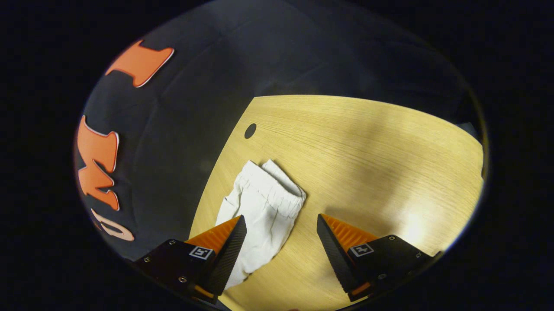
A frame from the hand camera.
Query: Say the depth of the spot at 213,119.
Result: 44.4 centimetres
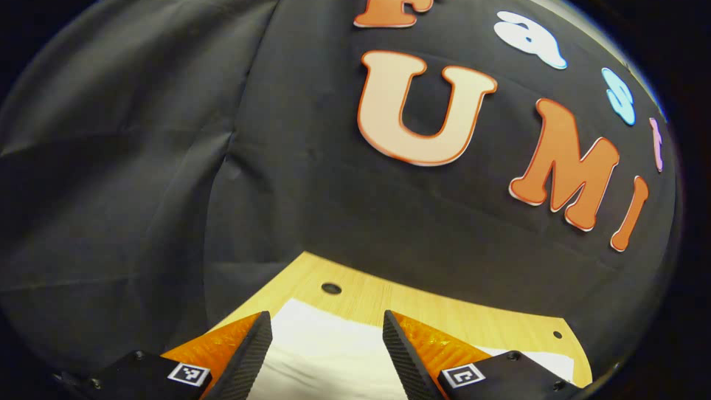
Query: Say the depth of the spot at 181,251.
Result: 52.1 centimetres
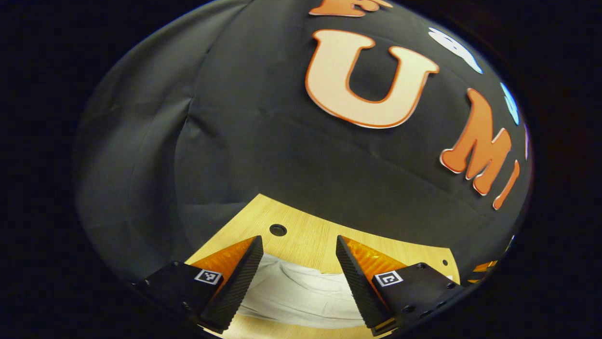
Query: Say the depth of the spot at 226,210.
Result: 54.0 centimetres
